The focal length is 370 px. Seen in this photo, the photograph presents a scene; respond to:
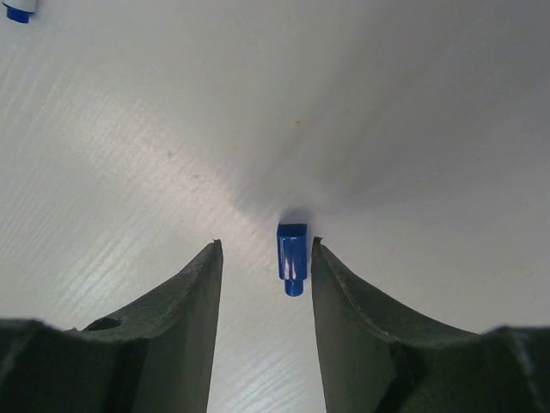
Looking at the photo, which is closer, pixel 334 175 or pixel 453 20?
pixel 453 20

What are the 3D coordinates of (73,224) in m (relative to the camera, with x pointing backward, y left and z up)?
(-0.179, 0.099, -0.009)

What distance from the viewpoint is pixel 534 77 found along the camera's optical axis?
0.434ft

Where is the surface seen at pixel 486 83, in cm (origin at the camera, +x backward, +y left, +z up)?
(-13.4, -7.7, 4.5)

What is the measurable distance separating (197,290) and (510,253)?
143 mm

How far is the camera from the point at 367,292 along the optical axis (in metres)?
0.094

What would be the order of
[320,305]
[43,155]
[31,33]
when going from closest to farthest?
[320,305] → [31,33] → [43,155]

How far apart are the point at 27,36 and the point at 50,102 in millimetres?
25

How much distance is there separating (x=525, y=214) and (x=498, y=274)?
1.22 inches

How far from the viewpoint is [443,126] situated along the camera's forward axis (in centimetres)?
14.3

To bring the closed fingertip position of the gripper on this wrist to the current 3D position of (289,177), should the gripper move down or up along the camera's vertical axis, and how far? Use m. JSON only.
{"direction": "up", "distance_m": 0.029}

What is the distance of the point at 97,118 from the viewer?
6.04 inches

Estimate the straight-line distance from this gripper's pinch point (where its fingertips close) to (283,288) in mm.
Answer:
43

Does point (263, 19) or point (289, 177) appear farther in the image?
point (289, 177)

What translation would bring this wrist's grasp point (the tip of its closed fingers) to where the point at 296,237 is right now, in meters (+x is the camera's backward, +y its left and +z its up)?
(-0.011, -0.013, 0.003)

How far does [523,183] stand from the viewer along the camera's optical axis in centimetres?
15.0

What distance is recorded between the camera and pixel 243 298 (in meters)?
0.190

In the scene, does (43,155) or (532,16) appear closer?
(532,16)

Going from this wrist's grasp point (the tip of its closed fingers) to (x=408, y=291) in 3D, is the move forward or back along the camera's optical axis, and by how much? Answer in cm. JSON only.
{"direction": "forward", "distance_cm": 2.9}

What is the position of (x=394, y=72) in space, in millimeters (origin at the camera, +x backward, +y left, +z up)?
(-136, -44, 49)

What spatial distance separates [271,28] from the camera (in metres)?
0.133

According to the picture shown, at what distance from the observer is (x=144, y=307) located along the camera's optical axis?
83 millimetres

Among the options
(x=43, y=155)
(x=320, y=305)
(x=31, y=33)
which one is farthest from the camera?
(x=43, y=155)

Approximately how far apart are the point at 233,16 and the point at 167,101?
4.2cm

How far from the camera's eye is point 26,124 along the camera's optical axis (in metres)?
0.158

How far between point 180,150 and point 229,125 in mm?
24

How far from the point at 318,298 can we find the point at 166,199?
8.5 centimetres
